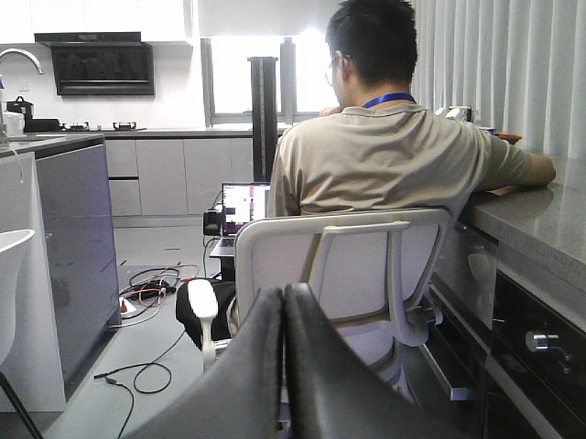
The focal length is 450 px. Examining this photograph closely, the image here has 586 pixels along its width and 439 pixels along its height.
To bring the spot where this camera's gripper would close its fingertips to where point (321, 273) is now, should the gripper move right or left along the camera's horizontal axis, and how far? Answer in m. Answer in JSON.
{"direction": "right", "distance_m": 0.071}

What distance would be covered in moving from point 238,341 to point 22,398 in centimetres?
185.6

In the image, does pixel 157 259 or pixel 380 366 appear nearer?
pixel 380 366

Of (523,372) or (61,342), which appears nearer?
(523,372)

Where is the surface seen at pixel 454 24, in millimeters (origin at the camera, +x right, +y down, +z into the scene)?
(949, -957, 2526)

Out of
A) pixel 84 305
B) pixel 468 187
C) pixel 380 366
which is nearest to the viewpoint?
pixel 468 187

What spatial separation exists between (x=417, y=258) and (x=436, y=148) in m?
0.221

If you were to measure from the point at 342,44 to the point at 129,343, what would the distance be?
65.15 inches

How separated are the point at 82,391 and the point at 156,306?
0.705 metres

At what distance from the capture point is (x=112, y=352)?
194.7 cm

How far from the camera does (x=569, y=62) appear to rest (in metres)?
1.621

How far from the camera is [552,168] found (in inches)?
42.93

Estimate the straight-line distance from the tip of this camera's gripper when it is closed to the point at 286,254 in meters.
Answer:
0.705

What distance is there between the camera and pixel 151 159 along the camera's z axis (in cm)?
379.7

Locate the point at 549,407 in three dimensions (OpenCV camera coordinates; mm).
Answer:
(427, 337, 728)

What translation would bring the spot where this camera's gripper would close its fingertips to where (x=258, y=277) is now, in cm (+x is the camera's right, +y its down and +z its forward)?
(-4.5, 12.0, 72.4)

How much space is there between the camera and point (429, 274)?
95.4cm

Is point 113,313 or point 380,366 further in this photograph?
point 113,313

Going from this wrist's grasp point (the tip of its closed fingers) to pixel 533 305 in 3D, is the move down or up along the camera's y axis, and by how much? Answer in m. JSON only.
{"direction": "down", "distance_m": 0.155}

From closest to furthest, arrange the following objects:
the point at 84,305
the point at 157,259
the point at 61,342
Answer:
the point at 61,342 → the point at 84,305 → the point at 157,259

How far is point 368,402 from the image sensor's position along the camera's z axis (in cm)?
6.6

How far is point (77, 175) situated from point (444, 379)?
141.7cm

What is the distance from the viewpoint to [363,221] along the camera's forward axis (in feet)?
2.578

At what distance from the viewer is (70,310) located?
166.1 cm

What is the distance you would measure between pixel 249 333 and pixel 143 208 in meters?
3.999

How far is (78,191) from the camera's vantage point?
1727 millimetres

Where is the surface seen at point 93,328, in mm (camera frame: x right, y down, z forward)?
(-776, 542, 1876)
